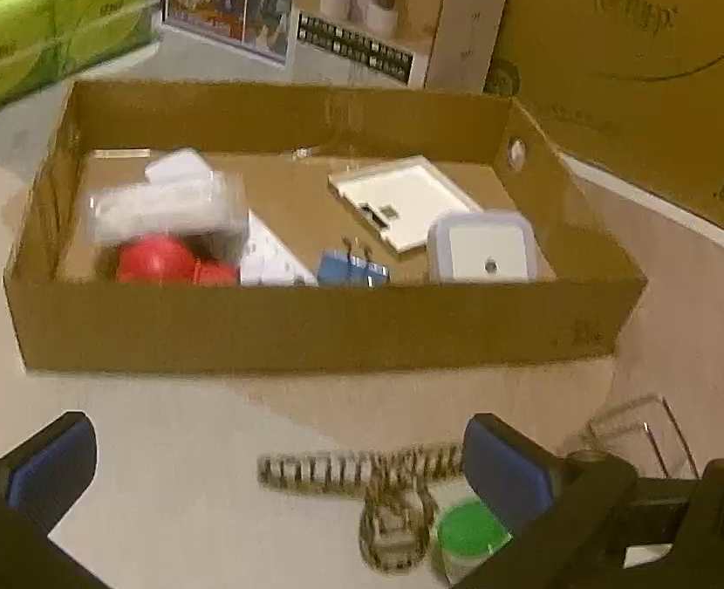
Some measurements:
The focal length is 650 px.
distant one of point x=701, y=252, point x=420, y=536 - Point x=701, y=252.
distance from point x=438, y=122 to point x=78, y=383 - 32.4cm.
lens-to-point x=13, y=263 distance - 26.1cm.
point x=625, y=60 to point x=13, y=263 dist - 48.7cm.
